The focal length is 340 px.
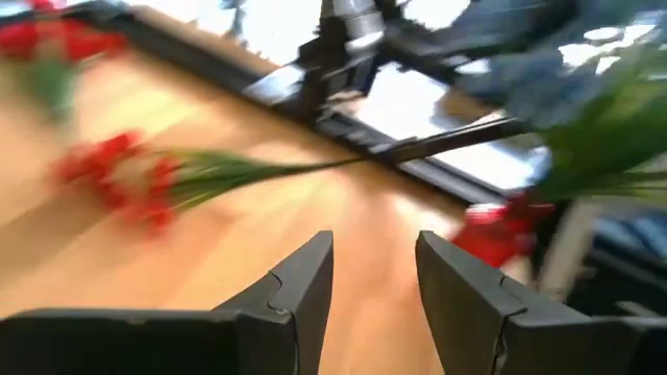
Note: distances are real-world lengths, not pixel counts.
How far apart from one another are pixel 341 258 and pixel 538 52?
0.784ft

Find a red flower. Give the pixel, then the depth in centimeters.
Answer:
(105, 171), 30.6 centimeters

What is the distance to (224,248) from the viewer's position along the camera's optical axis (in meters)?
0.304

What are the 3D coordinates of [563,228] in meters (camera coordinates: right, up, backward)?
(0.274, -0.046, -0.404)

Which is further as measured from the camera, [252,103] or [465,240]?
[252,103]

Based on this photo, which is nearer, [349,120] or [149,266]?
[149,266]

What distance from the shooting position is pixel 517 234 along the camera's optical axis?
306 mm

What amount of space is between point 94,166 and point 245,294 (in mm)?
318

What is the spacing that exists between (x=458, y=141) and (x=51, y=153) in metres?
0.441

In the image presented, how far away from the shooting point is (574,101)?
0.757ft

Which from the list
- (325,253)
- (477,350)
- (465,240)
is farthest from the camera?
(465,240)

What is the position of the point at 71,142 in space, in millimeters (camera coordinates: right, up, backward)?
(-266, 49, -335)

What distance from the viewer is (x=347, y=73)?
43.4 centimetres

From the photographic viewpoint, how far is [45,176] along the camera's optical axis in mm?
297

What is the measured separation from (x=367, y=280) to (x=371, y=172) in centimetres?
17.5

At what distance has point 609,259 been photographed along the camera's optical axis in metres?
0.451

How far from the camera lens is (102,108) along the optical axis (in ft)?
1.262

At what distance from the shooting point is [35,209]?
27.3cm
